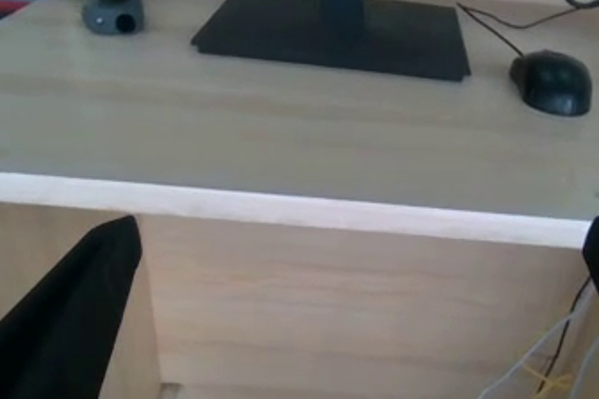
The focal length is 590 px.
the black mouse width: 6.1 cm.
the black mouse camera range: 45.3 cm.
